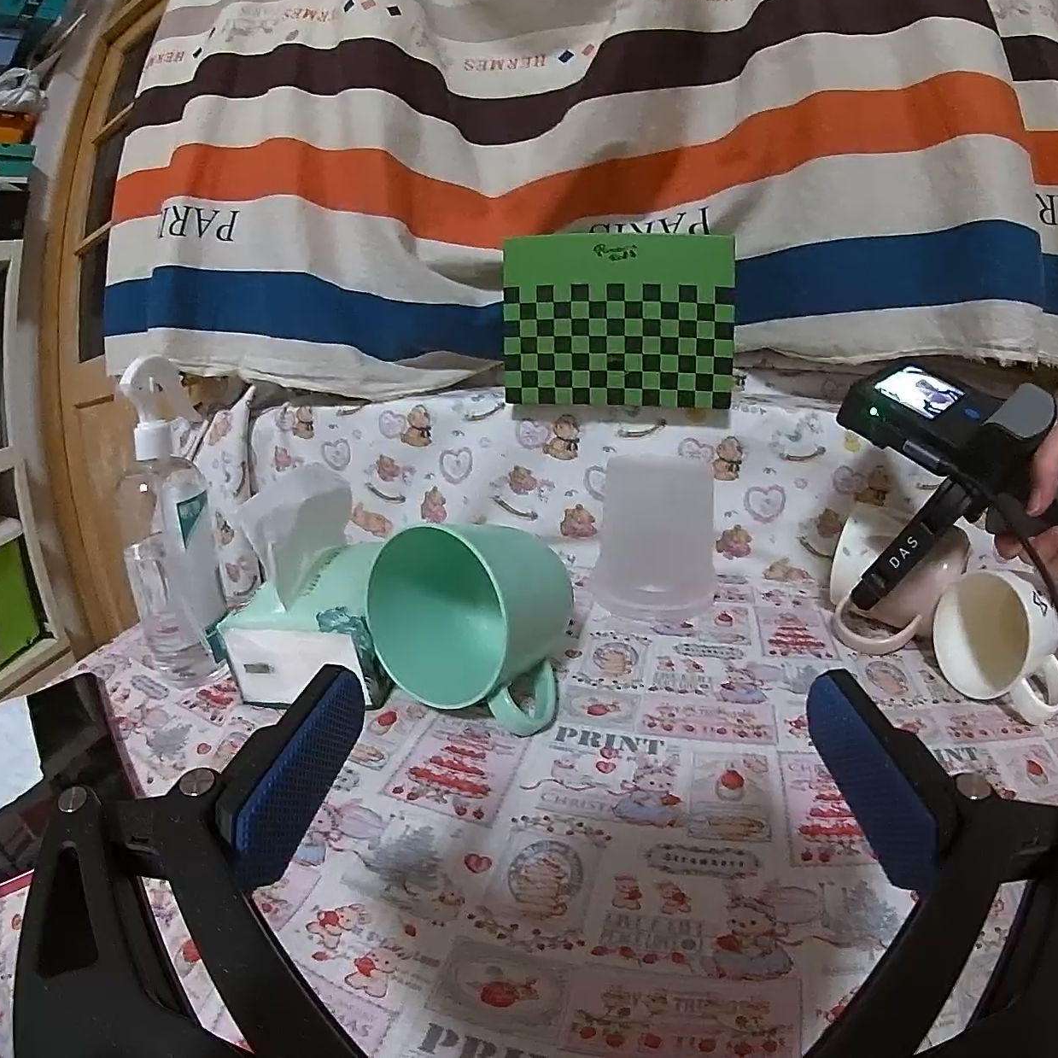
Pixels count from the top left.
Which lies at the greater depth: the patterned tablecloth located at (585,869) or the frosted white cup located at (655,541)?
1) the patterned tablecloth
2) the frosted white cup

2

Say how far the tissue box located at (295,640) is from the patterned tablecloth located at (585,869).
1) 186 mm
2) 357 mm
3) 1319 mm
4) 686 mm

1

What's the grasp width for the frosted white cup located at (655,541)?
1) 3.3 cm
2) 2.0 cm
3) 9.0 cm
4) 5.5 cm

3

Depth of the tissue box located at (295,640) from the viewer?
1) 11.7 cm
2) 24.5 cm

2

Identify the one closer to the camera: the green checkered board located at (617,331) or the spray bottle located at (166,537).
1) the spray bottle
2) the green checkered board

1

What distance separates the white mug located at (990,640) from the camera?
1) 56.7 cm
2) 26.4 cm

2

